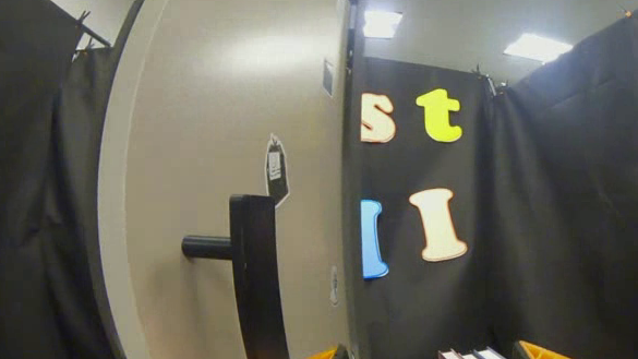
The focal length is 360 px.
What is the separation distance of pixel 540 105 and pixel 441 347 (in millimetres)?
876

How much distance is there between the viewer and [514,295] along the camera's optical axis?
804mm

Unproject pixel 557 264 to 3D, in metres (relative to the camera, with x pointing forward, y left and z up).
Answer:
(0.726, -0.607, -0.257)

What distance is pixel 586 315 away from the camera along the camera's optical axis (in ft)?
1.954

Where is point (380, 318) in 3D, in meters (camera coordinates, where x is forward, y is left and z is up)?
(0.878, -0.148, -0.429)

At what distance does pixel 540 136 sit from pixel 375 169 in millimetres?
509

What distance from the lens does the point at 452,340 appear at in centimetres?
84.3

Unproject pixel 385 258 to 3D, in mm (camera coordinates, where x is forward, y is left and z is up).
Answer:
(933, -178, -247)

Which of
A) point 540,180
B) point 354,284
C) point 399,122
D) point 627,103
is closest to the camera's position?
point 354,284

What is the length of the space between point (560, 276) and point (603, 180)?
31.4 centimetres

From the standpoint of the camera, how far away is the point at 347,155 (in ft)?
1.321

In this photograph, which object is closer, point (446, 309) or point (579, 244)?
point (579, 244)

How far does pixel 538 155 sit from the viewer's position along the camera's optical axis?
86.7 centimetres

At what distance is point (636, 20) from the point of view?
19.90 inches

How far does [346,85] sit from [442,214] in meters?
0.700

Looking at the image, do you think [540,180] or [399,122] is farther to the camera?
[399,122]

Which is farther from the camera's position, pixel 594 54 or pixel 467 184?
pixel 467 184

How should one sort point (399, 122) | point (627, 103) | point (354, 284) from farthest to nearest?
point (399, 122), point (627, 103), point (354, 284)

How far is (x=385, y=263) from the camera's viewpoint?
3.045ft

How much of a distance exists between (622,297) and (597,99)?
22.33 inches

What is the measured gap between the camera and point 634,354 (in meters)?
0.429

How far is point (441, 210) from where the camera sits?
978mm

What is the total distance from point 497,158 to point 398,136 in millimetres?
328
